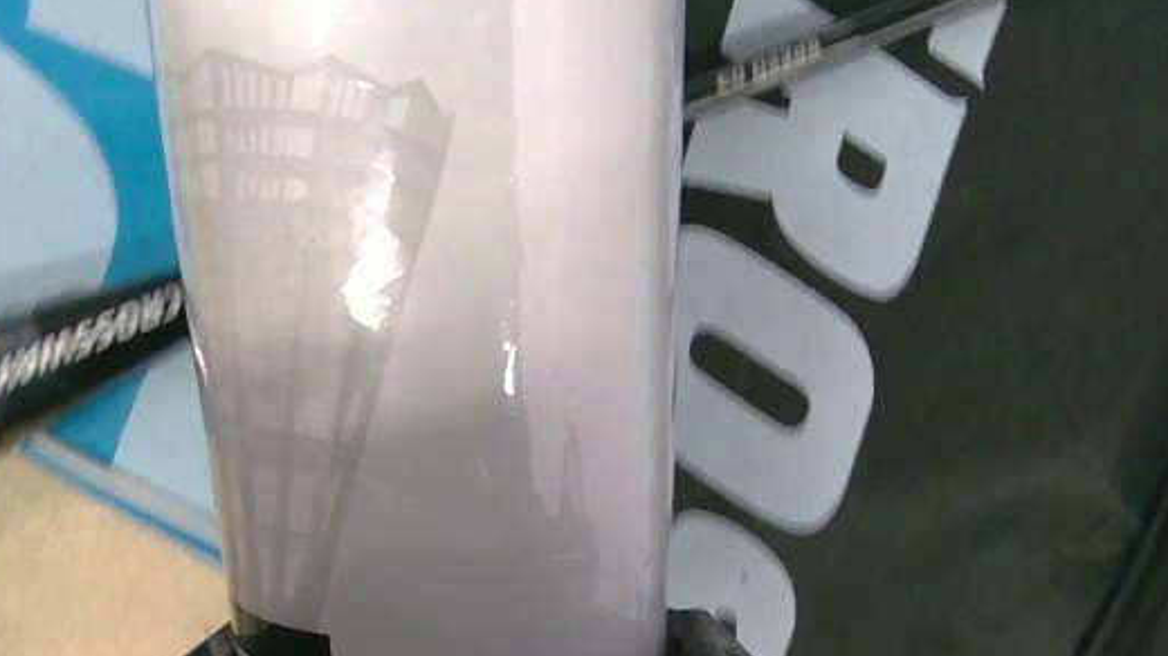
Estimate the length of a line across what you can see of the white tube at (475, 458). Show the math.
True size ≈ 5.0 cm
Edge pixels: (216, 458), (670, 458)
Size in pixels = 670 - 216 = 454 px
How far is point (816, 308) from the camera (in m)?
0.184
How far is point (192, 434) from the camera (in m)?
0.182
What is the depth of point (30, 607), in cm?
19.5
